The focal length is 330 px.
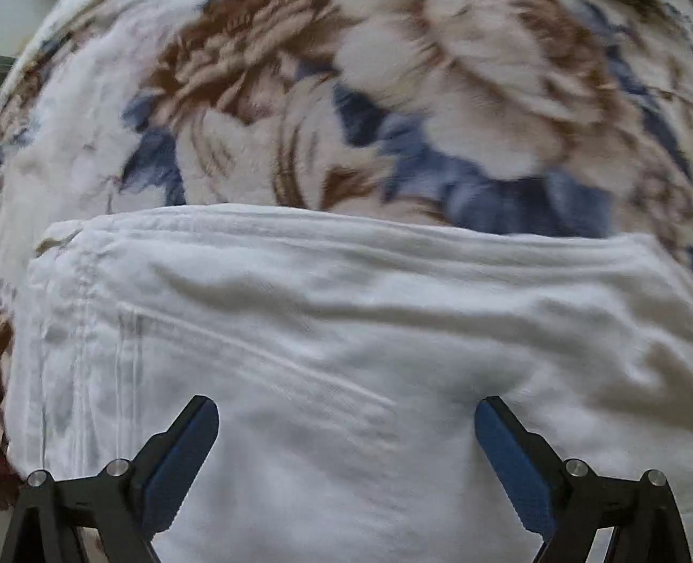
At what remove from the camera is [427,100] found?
0.14m

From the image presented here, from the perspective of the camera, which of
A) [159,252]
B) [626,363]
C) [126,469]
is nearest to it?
[126,469]

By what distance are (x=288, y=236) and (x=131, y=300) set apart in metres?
0.09

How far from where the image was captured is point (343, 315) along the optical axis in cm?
11.8

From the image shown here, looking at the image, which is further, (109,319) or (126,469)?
(109,319)

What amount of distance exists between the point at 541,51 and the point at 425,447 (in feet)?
0.73

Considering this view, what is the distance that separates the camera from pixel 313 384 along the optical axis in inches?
4.55

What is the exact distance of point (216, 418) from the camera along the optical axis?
105 millimetres

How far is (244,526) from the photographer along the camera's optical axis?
0.345 ft

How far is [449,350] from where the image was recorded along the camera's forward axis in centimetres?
11.0

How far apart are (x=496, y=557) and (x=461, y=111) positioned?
0.20 m

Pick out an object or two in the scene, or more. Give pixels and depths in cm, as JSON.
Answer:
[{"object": "floral blanket", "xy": [395, 101], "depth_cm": 14.7}]

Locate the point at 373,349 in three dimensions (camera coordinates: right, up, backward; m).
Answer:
(0.009, -0.024, -0.114)

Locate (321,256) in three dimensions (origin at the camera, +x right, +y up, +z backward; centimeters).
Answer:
(-0.9, 0.9, -12.5)

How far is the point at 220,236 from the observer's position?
0.14 m

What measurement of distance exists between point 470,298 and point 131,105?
9.67 inches

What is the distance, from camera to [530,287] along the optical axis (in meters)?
0.11

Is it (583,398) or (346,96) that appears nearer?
(583,398)
